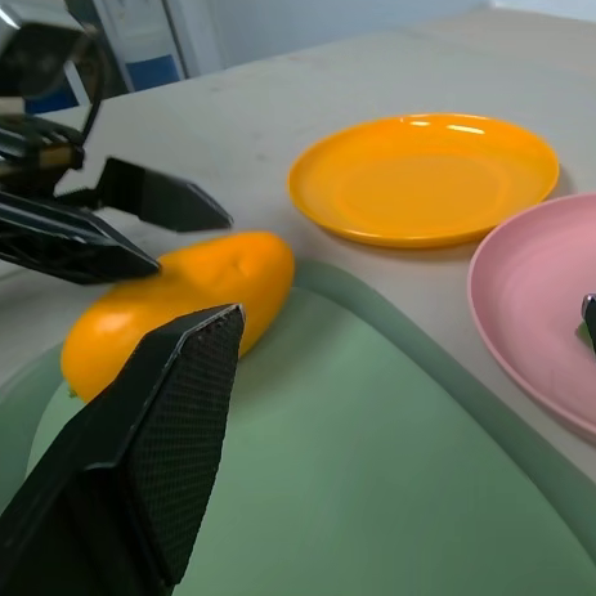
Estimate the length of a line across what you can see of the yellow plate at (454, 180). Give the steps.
Real span ≈ 19.1 cm
Opposite edges: (288, 180), (556, 180)
Span in the image = 556 − 288 = 268 px
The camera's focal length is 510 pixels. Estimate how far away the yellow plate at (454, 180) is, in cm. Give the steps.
Depth = focal length × real span ÷ span in the image = 510 × 19.1 ÷ 268 = 36.3 cm
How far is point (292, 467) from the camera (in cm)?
20.7
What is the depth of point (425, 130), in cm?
44.6
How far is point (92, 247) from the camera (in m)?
0.195
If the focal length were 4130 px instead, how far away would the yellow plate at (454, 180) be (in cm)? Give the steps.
Depth = focal length × real span ÷ span in the image = 4130 × 19.1 ÷ 268 = 294.3 cm
